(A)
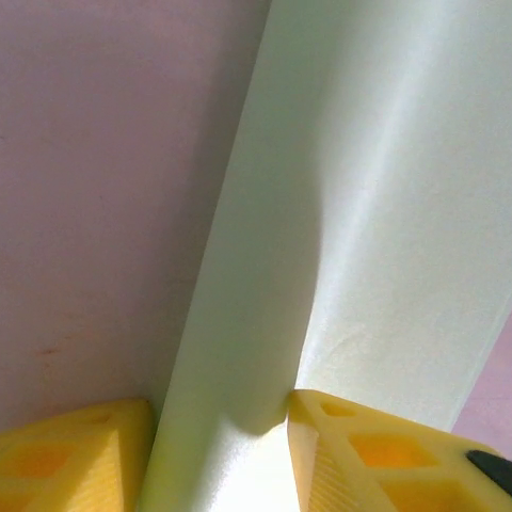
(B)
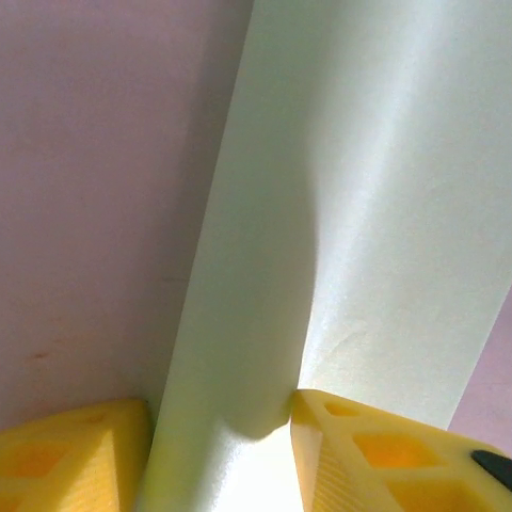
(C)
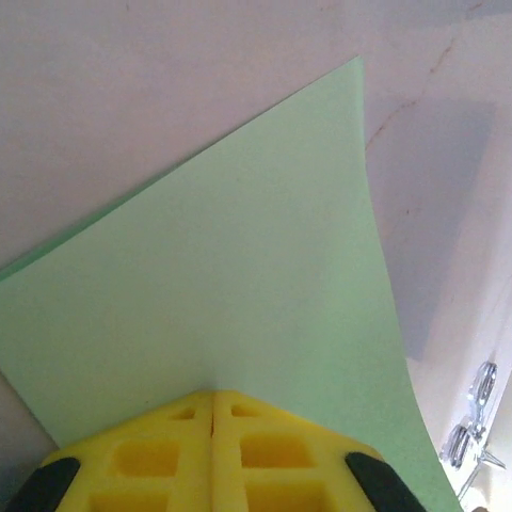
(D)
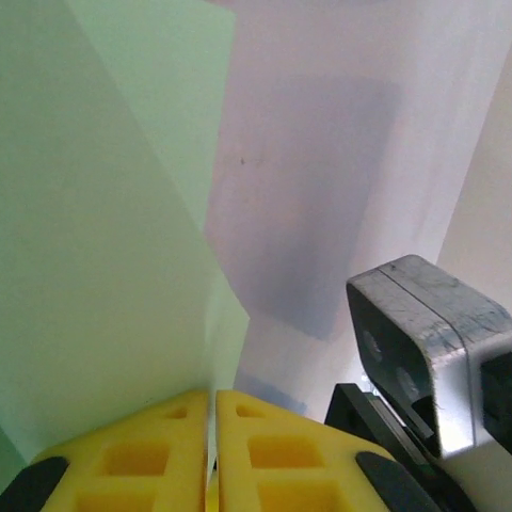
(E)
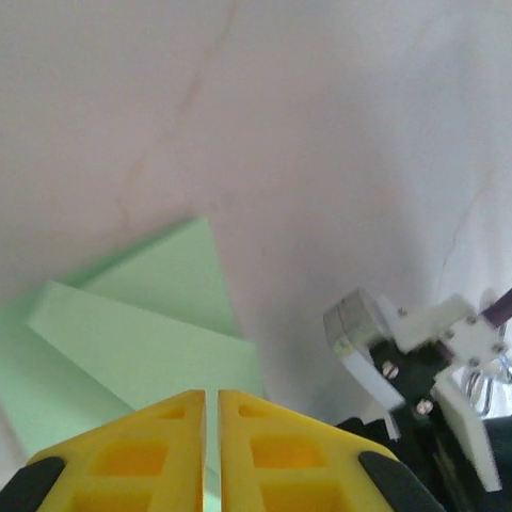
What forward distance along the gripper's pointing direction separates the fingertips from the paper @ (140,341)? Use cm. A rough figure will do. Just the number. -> 7
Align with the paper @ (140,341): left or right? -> left
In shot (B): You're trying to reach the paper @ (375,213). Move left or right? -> right
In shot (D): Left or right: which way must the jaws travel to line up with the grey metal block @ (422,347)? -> right
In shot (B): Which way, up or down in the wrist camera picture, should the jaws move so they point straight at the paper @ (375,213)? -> up
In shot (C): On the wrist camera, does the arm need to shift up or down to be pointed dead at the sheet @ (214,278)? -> up
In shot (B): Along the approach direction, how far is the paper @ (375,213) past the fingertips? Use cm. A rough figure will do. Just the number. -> 1
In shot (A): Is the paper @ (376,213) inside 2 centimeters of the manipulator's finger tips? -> no
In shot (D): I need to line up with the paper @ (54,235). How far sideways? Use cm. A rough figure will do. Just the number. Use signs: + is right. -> -3
